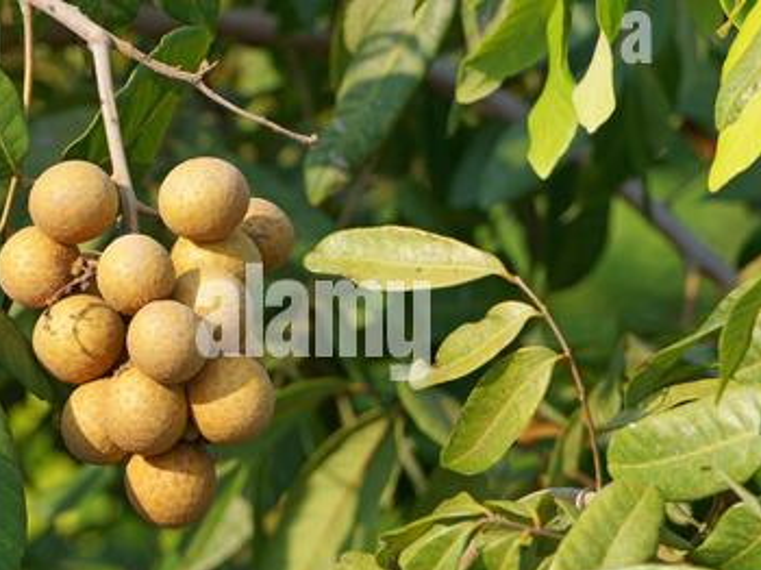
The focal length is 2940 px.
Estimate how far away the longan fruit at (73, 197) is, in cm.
76.8
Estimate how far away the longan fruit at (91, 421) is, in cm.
77.9
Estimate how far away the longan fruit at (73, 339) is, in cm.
76.7
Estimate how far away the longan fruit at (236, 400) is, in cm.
76.9
